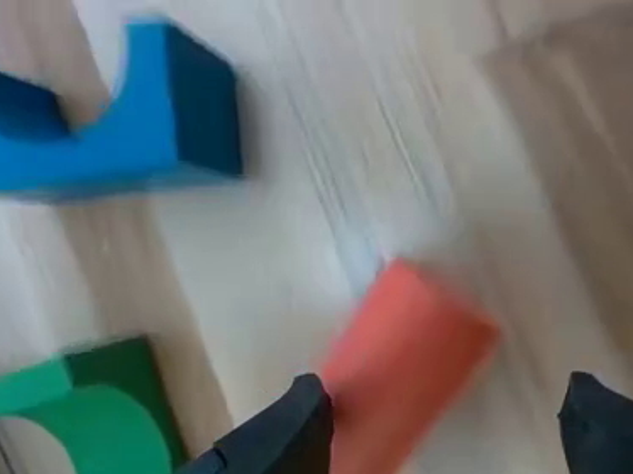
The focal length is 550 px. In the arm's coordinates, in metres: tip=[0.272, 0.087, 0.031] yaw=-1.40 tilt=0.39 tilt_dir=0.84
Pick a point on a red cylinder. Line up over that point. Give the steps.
Red cylinder: pixel (398, 380)
Going straight down, the gripper lands at: (451, 398)
Gap right in the picture: about -0.010 m
Gap up in the picture: about 0.005 m
Picture right, in the arm's axes = (cos(yaw), sin(yaw)) = (cos(-1.40), sin(-1.40)) = (0.170, -0.985)
Picture up, in the arm's axes = (-sin(yaw), cos(yaw)) = (0.985, 0.170)
Move = gap right * picture right + gap up * picture up = -0.010 * (0.170, -0.985) + 0.005 * (0.985, 0.170) = (0.003, 0.011) m
Target = tip + move = (0.272, 0.087) + (0.003, 0.011) = (0.275, 0.098) m
Distance to move = sqrt(0.003^2 + 0.011^2) = 0.011 m
Already lined up (within 0.02 m)? 0.011 < 0.02, so yes
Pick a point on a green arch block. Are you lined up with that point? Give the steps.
Green arch block: pixel (87, 422)
Going straight down, the gripper lands at: (451, 398)
Gap right in the picture: about -0.092 m
Gap up in the picture: about -0.010 m
Picture right, in the arm's axes = (cos(yaw), sin(yaw)) = (cos(-1.40), sin(-1.40)) = (0.170, -0.985)
Picture up, in the arm's axes = (-sin(yaw), cos(yaw)) = (0.985, 0.170)
Move = gap right * picture right + gap up * picture up = -0.092 * (0.170, -0.985) + (-0.010) * (0.985, 0.170) = (-0.025, 0.089) m
Target = tip + move = (0.272, 0.087) + (-0.025, 0.089) = (0.247, 0.176) m
Distance to move = sqrt((-0.025)^2 + 0.089^2) = 0.092 m
Lined up (within 0.02 m)? 0.092 >= 0.02, so no
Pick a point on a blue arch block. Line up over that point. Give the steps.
Blue arch block: pixel (90, 134)
Going straight down, the gripper lands at: (451, 398)
Gap right in the picture: about -0.073 m
Gap up in the picture: about 0.056 m
Picture right, in the arm's axes = (cos(yaw), sin(yaw)) = (cos(-1.40), sin(-1.40)) = (0.170, -0.985)
Picture up, in the arm's axes = (-sin(yaw), cos(yaw)) = (0.985, 0.170)
Move = gap right * picture right + gap up * picture up = -0.073 * (0.170, -0.985) + 0.056 * (0.985, 0.170) = (0.043, 0.081) m
Target = tip + move = (0.272, 0.087) + (0.043, 0.081) = (0.315, 0.168) m
Distance to move = sqrt(0.043^2 + 0.081^2) = 0.092 m
Already lined up (within 0.02 m)? 0.092 >= 0.02, so no
